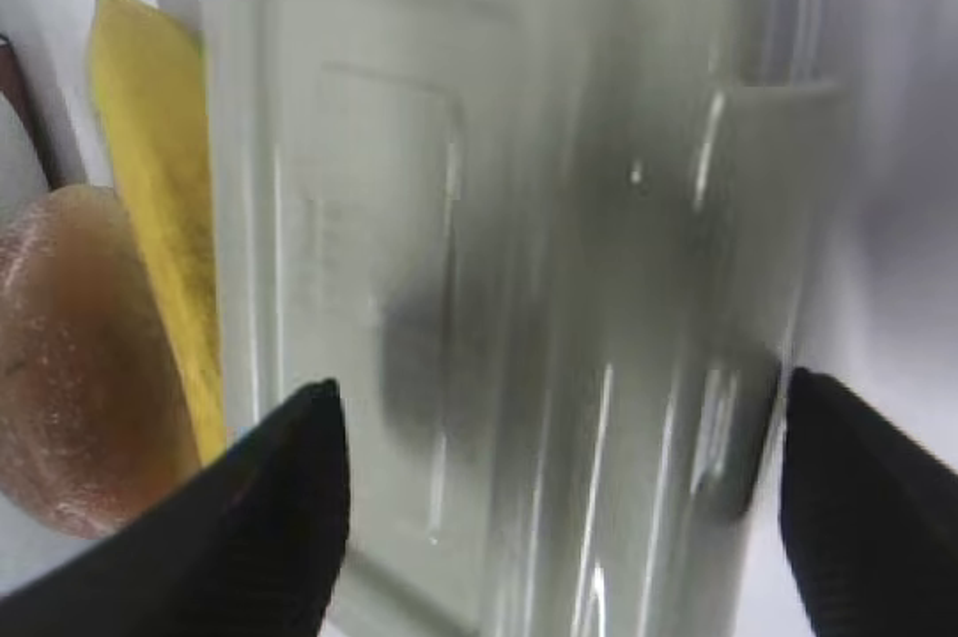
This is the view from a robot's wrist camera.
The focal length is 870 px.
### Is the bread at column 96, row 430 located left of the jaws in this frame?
Yes.

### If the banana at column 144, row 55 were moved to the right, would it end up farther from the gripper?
No.

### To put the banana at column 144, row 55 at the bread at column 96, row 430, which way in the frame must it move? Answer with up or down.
Down.

